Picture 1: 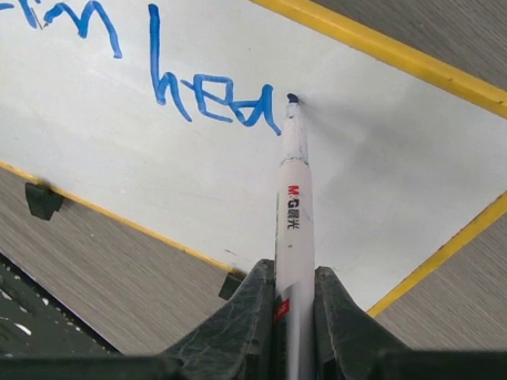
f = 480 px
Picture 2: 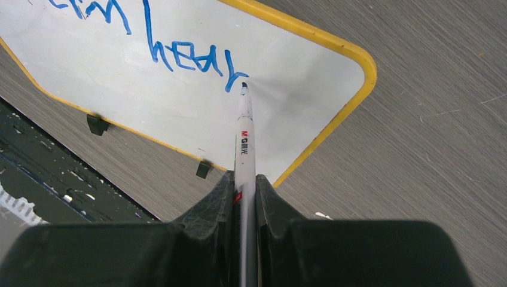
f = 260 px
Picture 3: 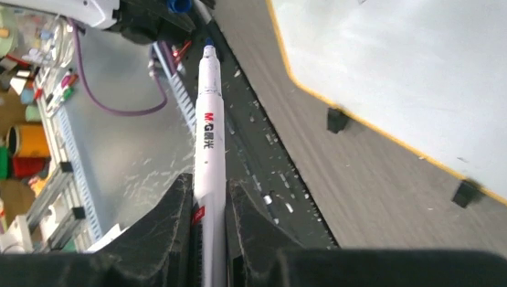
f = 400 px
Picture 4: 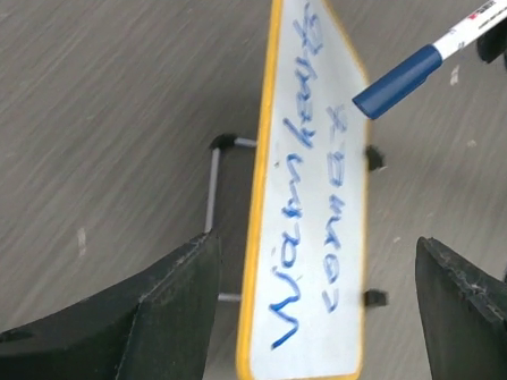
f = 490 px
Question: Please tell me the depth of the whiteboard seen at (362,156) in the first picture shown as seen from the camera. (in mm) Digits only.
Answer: 180

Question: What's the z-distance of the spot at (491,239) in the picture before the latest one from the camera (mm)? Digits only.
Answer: 364

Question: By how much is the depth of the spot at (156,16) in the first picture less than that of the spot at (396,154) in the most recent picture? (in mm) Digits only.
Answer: 349

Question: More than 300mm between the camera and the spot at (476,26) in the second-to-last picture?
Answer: No

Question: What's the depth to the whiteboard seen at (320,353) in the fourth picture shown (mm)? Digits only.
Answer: 341

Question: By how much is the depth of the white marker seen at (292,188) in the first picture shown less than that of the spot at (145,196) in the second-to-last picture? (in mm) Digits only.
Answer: 552

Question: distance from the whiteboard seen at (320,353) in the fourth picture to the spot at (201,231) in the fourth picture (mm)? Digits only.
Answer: 166

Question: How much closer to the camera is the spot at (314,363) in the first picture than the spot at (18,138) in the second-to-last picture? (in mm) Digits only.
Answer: 2470

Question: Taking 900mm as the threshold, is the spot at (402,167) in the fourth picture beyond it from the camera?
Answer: No

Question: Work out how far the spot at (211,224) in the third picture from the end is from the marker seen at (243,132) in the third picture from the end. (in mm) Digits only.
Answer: 66

